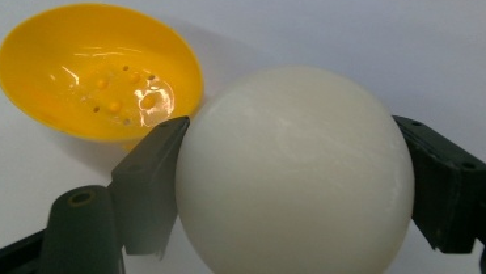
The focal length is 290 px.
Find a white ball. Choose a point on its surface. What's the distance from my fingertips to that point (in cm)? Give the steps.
Where the fingertips would meet: at (284, 133), depth: about 11.2 cm
White ball: at (295, 185), depth: about 6.8 cm
Forward = object depth - fingertip depth = 6.8 - 11.2 = -4.4 cm
Right of the fingertips: about -0.1 cm
Down from the fingertips: about 1.0 cm
Total distance = sqrt(forward^2 + right^2 + down^2) = sqrt((-4.4)^2 + (-0.1)^2 + 1.0^2) = 4.5 cm
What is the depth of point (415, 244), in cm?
15.1
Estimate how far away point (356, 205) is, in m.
0.067
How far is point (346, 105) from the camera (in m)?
0.076
